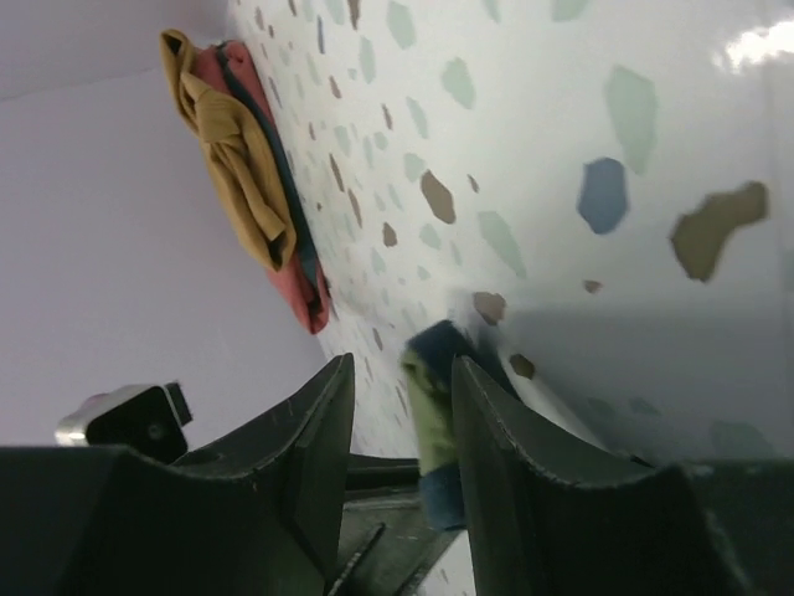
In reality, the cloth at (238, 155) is 4.8cm wide.
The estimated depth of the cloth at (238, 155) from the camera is 35.6cm.
